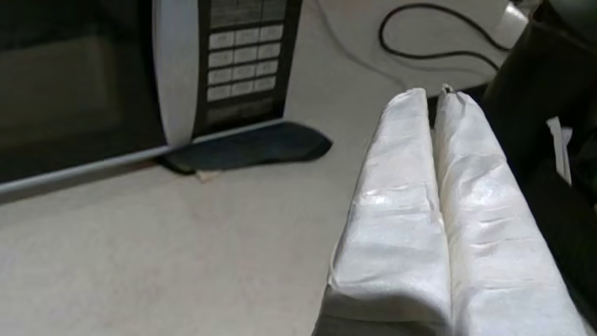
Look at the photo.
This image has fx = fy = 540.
Query: Estimate depth: the spot at [28, 287]. Tell me briefly.
Result: It's roughly 18in from the lens.
Query: Distance from camera: which is greater, the spot at [289, 221] or the spot at [13, 9]? Tell me briefly.
Result: The spot at [289, 221] is deeper.
Query: Determine whether the spot at [586, 127] or the spot at [190, 56] is closer to the camera. Tell me briefly.
Result: the spot at [190, 56]
Query: How far do you reckon the spot at [28, 287] is from the spot at [13, 9]? Tell me briefly.
Result: I get 9in.
Query: What's the distance to the spot at [79, 192] from the camera position? Tell me briefly.
Result: About 21in.
Query: camera to the spot at [552, 185] distance pls
Tell me briefly.
Result: Estimated at 20in.
